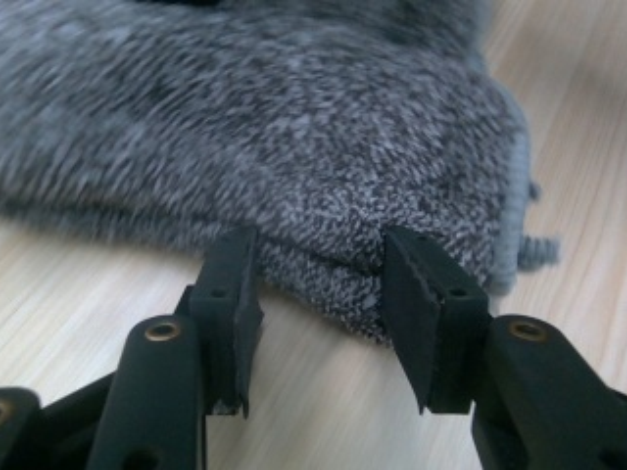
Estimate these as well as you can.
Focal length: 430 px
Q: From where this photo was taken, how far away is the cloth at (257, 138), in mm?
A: 94 mm
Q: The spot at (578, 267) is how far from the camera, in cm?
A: 14.5 cm
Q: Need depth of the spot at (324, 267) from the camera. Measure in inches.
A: 3.7 in
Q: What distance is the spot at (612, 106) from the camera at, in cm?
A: 17.9 cm
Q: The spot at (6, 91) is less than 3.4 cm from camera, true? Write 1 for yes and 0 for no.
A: 0
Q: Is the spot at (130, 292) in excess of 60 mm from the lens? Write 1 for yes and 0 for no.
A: 1
